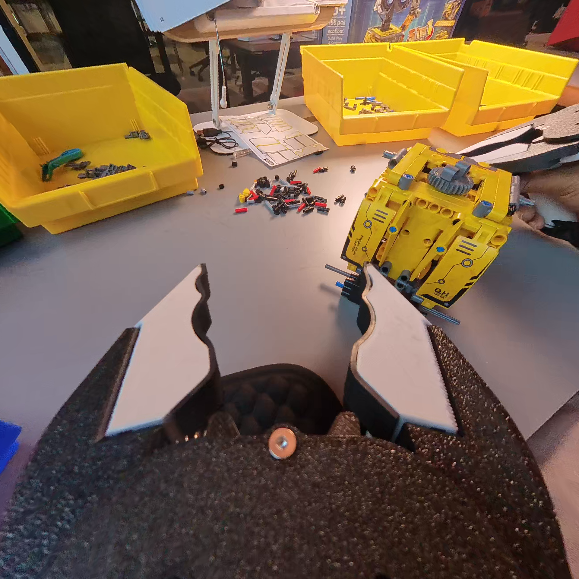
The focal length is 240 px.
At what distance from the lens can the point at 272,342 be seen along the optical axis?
21.0 centimetres

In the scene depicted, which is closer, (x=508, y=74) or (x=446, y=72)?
(x=446, y=72)

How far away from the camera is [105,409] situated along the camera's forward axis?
0.203 feet

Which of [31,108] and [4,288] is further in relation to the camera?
[31,108]

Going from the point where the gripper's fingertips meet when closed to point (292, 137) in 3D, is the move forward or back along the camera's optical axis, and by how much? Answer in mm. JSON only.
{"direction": "forward", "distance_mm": 319}

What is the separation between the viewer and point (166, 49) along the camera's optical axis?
3564 mm

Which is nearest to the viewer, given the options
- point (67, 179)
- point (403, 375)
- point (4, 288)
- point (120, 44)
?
point (403, 375)

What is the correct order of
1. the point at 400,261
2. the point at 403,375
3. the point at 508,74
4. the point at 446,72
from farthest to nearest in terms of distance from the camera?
the point at 508,74 → the point at 446,72 → the point at 400,261 → the point at 403,375

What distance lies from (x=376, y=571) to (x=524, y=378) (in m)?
0.232

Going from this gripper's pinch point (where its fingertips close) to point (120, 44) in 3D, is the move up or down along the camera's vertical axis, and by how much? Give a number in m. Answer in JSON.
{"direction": "up", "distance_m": 1.613}

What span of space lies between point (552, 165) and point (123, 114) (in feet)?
2.080

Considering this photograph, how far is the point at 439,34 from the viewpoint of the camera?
583 millimetres

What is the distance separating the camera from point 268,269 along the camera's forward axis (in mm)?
264

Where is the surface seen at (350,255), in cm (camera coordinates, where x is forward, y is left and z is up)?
(19.4, -4.9, 2.7)

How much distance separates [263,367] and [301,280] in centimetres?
10.4

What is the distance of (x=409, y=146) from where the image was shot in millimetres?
457

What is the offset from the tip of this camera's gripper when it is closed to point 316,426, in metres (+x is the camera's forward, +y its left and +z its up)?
(0.001, -0.017, -0.101)

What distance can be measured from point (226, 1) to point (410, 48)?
49.9cm

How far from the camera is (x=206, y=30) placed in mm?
324

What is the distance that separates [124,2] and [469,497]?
2546mm

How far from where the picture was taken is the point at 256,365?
0.197 meters

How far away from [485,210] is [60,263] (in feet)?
1.283

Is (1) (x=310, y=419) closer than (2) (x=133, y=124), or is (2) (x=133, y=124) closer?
(1) (x=310, y=419)

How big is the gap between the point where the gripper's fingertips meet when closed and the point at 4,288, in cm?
30.4

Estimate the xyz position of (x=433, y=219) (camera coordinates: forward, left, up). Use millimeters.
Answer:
(162, -96, 46)

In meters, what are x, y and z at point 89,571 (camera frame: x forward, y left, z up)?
(0.037, 0.030, -0.043)

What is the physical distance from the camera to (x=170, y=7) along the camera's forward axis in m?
0.292
